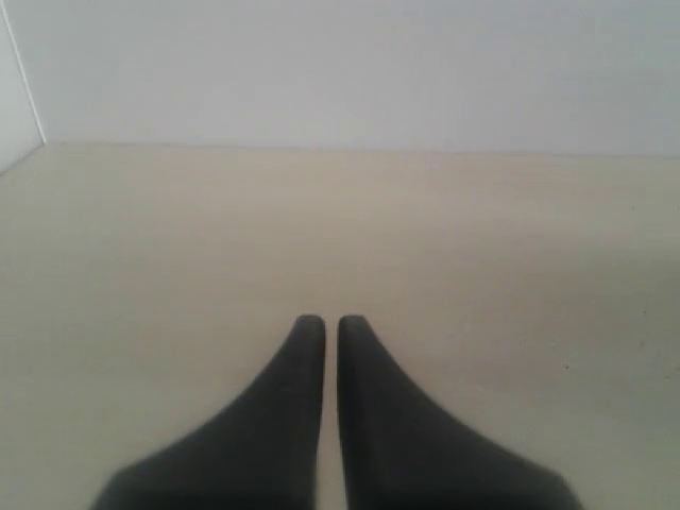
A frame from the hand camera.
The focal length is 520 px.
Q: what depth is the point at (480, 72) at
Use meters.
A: It's about 0.628 m away.
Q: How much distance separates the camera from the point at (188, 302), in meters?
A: Somewhere near 0.433 m.
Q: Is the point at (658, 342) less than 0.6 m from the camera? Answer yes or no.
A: Yes.
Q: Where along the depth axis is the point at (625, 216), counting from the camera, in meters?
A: That's 0.543 m.
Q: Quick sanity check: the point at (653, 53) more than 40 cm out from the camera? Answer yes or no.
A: Yes.
